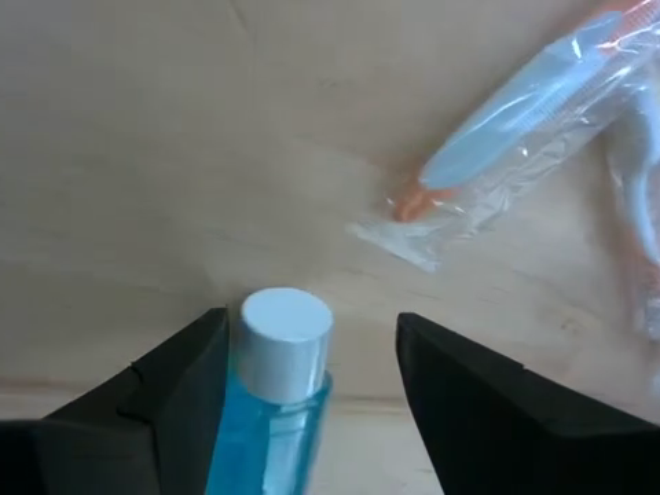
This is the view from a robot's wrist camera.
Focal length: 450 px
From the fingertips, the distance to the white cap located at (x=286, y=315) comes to 0.8 cm.
